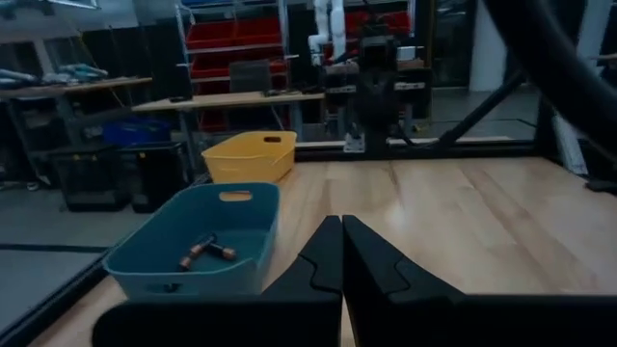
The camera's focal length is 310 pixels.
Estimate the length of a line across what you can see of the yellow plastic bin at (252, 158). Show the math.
Actual span ≈ 19.3 cm
Opposite edges: (204, 158), (293, 155)
Apparent span = √((293 - 204)² + (158 - 155)²) = 89 px
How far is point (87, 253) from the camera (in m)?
1.978
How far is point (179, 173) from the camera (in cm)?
242.8
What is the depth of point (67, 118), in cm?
292.7
